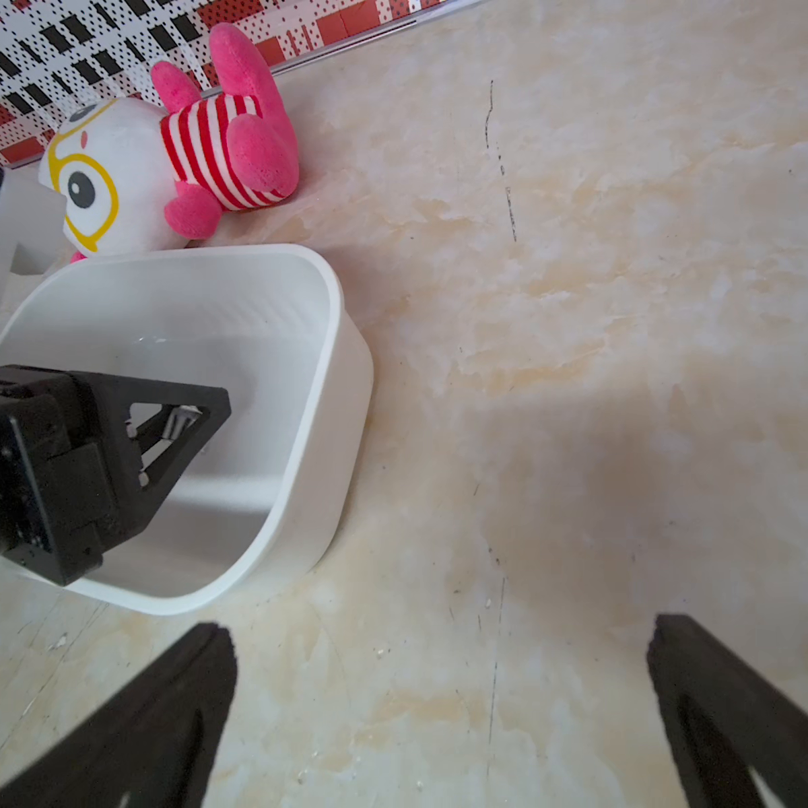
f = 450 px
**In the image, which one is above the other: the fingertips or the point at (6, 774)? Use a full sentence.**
The fingertips appear above the point at (6, 774) in the image.

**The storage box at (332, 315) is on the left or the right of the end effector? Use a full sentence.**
The storage box at (332, 315) is positioned to the gripper's left.

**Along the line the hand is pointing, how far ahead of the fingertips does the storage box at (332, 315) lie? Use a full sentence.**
Looking down the gripper's axis, the fingertips are behind the storage box at (332, 315) by 5 in.

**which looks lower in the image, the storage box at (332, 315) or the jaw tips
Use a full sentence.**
The jaw tips are lower in the image.

